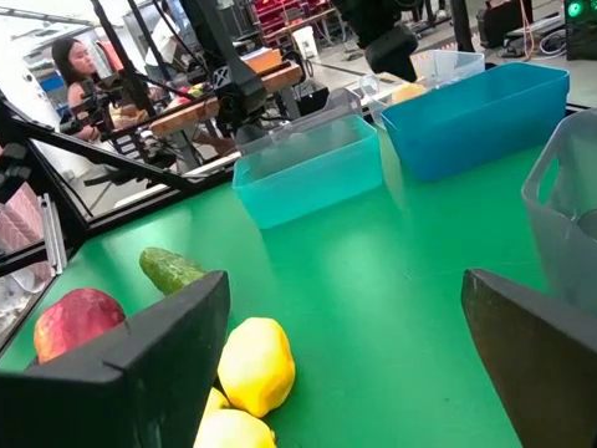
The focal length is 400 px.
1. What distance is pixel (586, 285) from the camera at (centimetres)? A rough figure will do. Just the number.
25
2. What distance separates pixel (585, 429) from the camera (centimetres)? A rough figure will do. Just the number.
7
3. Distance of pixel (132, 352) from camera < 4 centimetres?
No
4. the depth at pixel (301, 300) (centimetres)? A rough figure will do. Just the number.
41
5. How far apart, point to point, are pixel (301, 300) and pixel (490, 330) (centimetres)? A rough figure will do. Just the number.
32
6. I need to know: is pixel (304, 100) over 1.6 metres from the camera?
Yes
